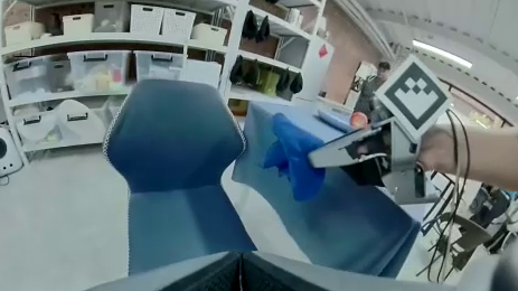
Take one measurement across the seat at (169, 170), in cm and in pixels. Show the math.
Actual size ≈ 42.1 cm
Endpoints: (125, 179), (235, 158)
Apparent size = √((235 − 125)² + (179 − 158)²) = 112 px
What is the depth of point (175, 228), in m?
0.561
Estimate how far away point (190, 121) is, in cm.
56.4
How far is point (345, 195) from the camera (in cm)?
33.5
